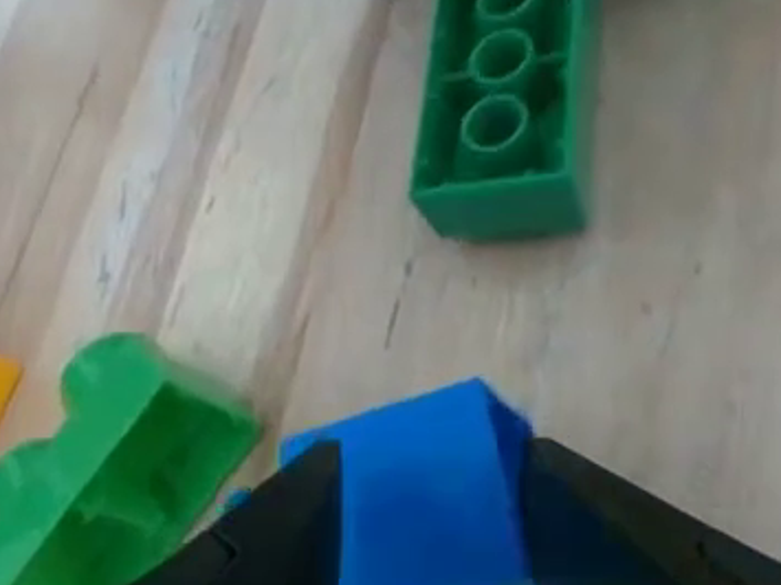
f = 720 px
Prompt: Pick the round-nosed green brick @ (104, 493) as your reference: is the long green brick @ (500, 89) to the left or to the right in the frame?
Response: right

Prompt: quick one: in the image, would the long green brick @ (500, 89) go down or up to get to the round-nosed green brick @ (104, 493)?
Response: down

